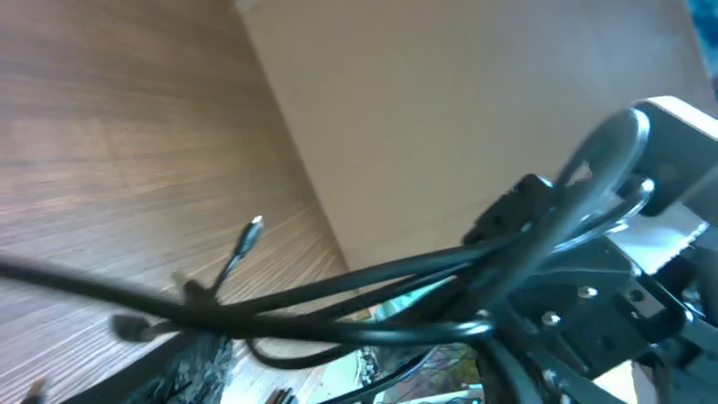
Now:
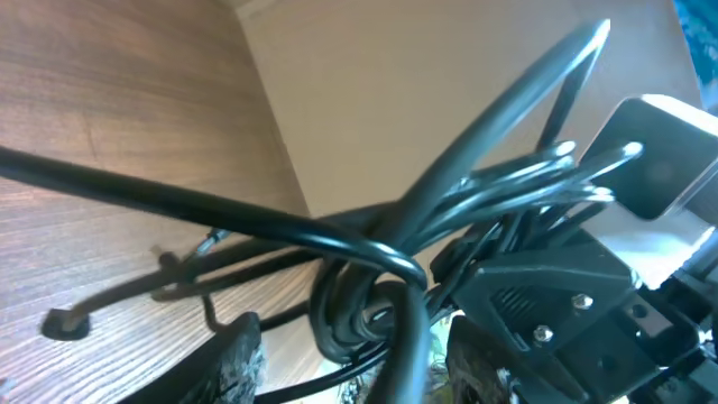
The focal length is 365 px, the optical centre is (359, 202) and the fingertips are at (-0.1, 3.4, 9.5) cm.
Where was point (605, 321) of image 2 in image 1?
[606, 305]
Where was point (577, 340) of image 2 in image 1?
[580, 322]
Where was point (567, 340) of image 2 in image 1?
[571, 323]
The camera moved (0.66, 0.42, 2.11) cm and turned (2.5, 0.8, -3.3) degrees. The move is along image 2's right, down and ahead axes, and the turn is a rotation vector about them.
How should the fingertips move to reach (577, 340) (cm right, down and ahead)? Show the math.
Match in image 1: (580, 322)
Lens distortion: too large to triangulate
Estimated depth ≈ 16.5 cm
Right of the camera ≈ 10.0 cm
Down from the camera ≈ 6.3 cm
Offset = (right, down, depth) - fingertips = (10.0, 6.3, 16.5) - (-0.1, 3.4, 9.5) = (10.1, 2.9, 7.0) cm
Is that point where the fingertips would close? no
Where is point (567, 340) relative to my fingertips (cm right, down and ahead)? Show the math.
Match in image 1: (571, 323)
Lens distortion: too large to triangulate
Estimated depth ≈ 16.1 cm
Right of the camera ≈ 9.3 cm
Down from the camera ≈ 6.2 cm
Offset = (right, down, depth) - fingertips = (9.3, 6.2, 16.1) - (-0.1, 3.4, 9.5) = (9.4, 2.8, 6.6) cm
Is that point where the fingertips would close? no
